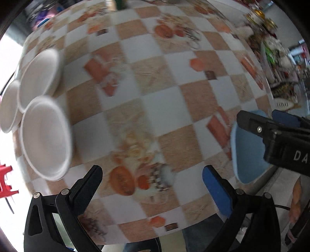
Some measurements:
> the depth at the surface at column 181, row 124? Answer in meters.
0.225 meters
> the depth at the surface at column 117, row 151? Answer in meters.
0.214 meters
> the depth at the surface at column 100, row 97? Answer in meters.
0.212 meters
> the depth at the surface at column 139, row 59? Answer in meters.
0.219 meters
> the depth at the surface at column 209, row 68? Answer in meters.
0.233 meters
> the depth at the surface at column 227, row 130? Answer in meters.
0.234 meters
